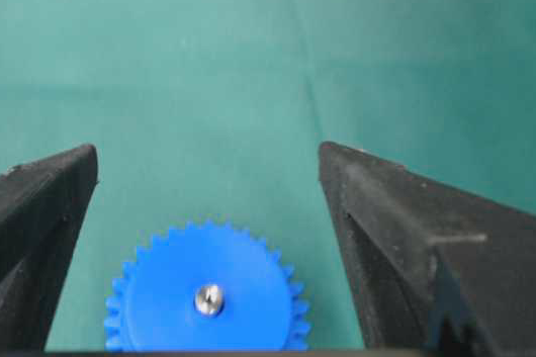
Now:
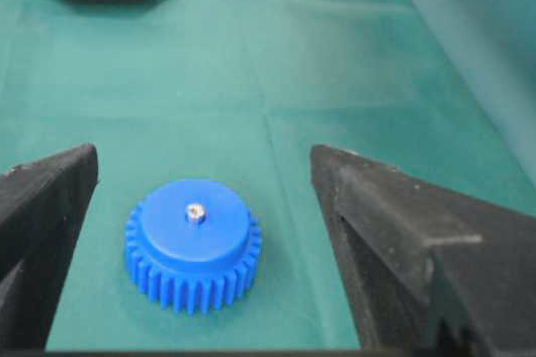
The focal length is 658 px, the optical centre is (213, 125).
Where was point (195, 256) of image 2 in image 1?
out of view
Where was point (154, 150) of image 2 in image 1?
[144, 144]
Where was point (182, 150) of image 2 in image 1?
[186, 143]
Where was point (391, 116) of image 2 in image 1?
[490, 75]
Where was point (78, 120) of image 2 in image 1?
[35, 95]
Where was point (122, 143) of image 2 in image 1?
[99, 133]
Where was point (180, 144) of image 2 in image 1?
[183, 132]
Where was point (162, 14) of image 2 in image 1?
out of view
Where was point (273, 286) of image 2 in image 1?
out of view
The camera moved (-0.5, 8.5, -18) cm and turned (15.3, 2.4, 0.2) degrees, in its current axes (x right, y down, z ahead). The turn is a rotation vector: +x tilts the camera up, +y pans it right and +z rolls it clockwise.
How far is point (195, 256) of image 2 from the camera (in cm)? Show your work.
Same point in image 1: out of view, so can't triangulate
Depth: about 39.6 cm
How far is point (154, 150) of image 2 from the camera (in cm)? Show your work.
Same point in image 1: (144, 144)
Lens distortion: small
With the camera's turn undone = (144, 144) rotated by (-15.3, -2.4, -0.2) degrees = (112, 327)
Shift in y = 327 - 150 = 177 px
Pixels from centre = 327 - 125 = 202 px
Depth = (focal length * move down - pixels from centre * move ahead) / shift = (658 * 8.5 - 202 * (-18)) / 177 = (5593 - (-3636)) / 177 = 9229 / 177 = 52.1 cm
